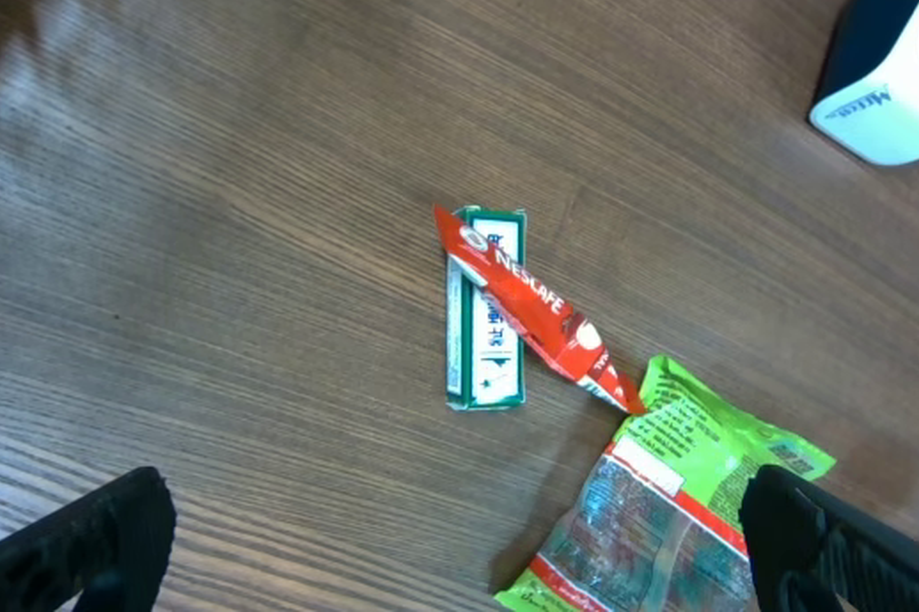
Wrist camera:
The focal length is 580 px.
Prompt: What is the longest dimension of the red coffee stick sachet at [533, 311]? In cm, please.
Response: 15.3 centimeters

Prompt: Can the hand, opened 1.3 centimeters, get around the red coffee stick sachet at [533, 311]? Write 1 for yes and 0 for no.
Response: 0

Prompt: Estimate the distance that separates the red coffee stick sachet at [533, 311] and the flat green packet at [486, 336]. In cm, please.
Response: 2.6 centimeters

